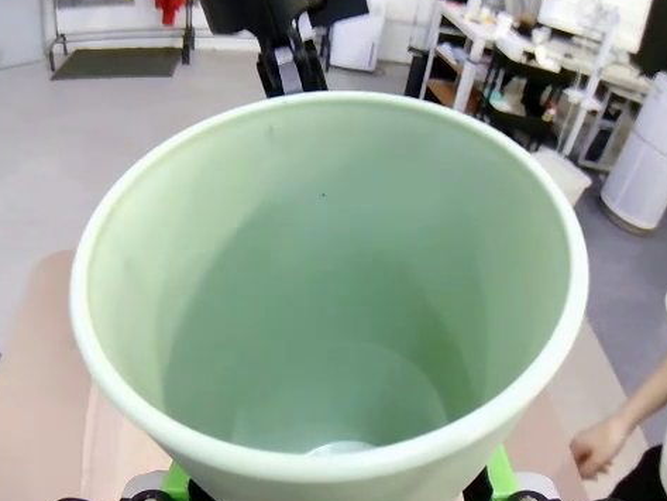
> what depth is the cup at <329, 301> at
about 14 cm
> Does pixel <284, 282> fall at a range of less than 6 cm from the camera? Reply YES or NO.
NO
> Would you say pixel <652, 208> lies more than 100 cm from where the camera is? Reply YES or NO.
YES
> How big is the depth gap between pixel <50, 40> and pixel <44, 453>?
about 274 cm
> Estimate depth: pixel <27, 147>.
about 230 cm
